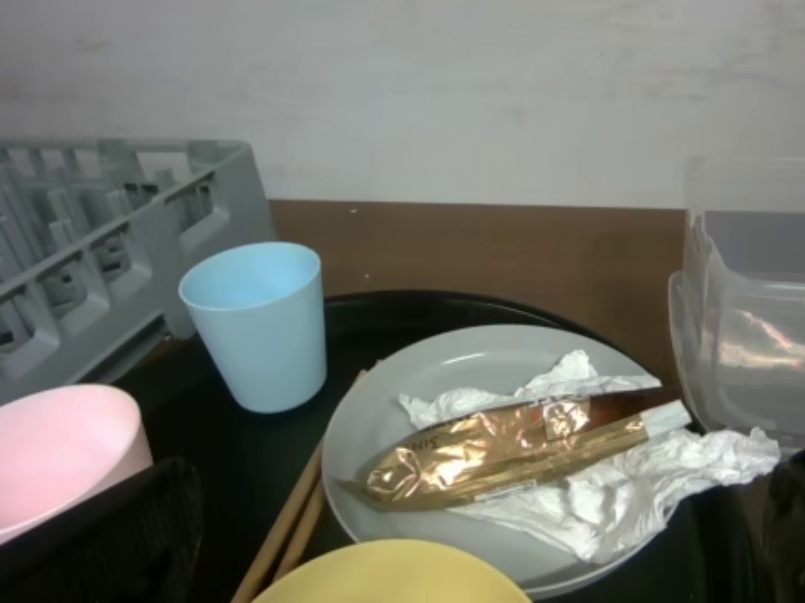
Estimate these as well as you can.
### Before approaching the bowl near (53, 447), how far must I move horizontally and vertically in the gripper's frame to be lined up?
Left 18.2 cm, down 9.9 cm

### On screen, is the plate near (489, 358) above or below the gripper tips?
Above

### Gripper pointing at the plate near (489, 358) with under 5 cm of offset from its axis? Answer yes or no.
No

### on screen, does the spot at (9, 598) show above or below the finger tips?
Below

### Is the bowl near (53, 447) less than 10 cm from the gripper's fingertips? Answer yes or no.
No

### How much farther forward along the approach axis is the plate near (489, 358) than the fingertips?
25.4 cm

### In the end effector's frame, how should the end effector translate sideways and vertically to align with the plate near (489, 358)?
Right 0.6 cm, down 13.7 cm

